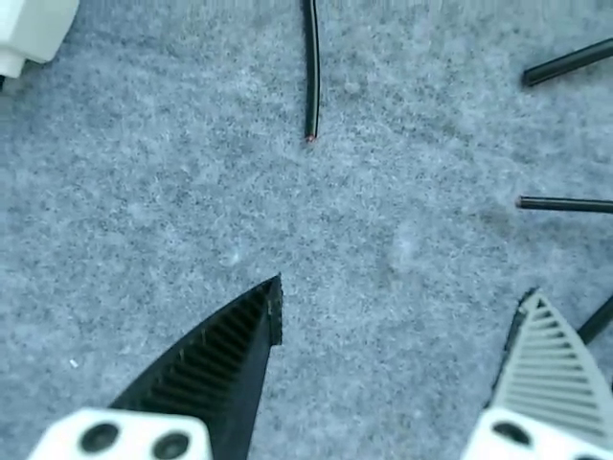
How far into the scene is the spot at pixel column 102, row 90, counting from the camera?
about 14.1 centimeters
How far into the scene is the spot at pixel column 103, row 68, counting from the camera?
about 14.1 centimeters
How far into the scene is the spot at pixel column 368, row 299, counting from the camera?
about 14.0 centimeters
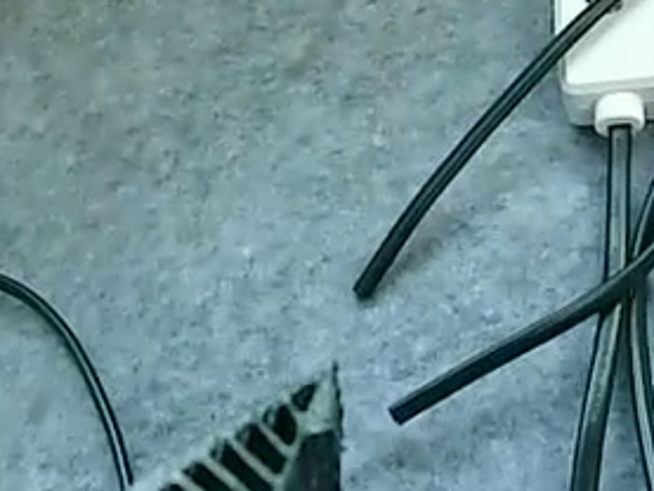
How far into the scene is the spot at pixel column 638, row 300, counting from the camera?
about 22.9 centimeters
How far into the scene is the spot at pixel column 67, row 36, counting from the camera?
about 35.0 centimeters
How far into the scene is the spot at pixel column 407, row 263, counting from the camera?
about 25.8 centimeters
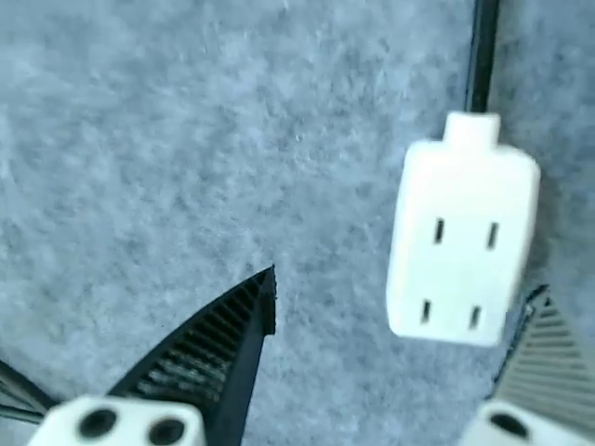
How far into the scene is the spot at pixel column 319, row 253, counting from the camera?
about 12.8 centimeters
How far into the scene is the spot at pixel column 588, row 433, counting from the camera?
about 7.0 centimeters
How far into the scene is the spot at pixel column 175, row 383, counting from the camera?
about 8.4 centimeters
